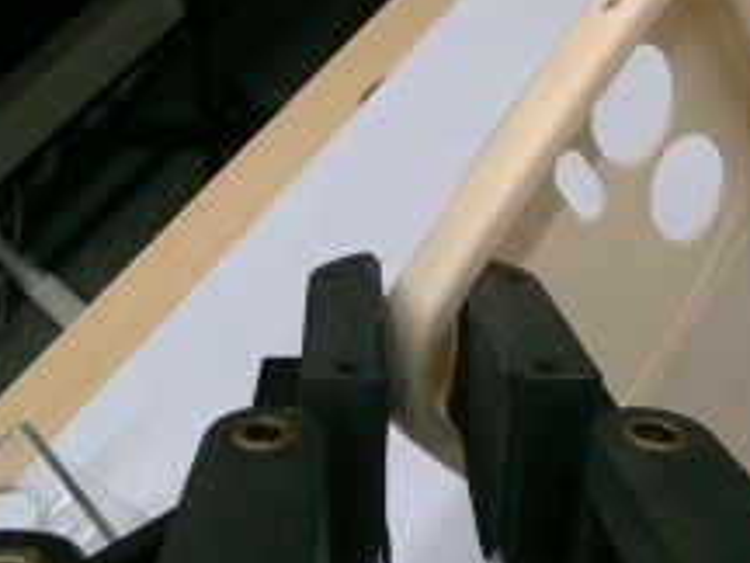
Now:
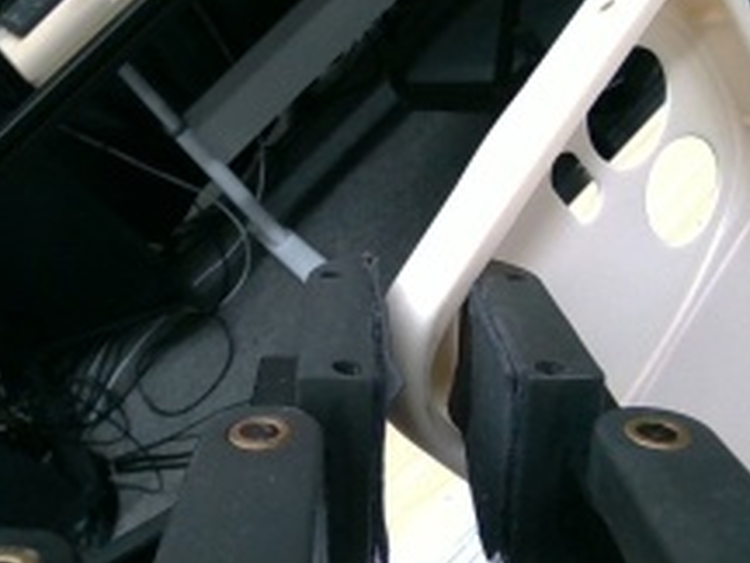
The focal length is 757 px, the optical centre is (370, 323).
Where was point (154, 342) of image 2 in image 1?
out of view
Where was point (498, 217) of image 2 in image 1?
moved
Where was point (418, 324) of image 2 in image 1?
moved
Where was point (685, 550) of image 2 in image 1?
on the gripper
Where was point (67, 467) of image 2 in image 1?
out of view
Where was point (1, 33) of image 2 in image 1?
out of view
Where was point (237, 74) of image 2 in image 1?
out of view
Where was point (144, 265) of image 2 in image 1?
out of view
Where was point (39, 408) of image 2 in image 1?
out of view
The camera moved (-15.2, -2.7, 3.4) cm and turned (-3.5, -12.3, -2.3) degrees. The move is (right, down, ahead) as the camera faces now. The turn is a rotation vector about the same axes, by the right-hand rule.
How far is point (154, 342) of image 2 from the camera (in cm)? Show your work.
In image 1: out of view, so can't triangulate
Estimated depth ≈ 182.1 cm
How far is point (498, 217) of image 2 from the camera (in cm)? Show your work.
In image 1: it moved, so can't triangulate
Estimated depth ≈ 11.1 cm
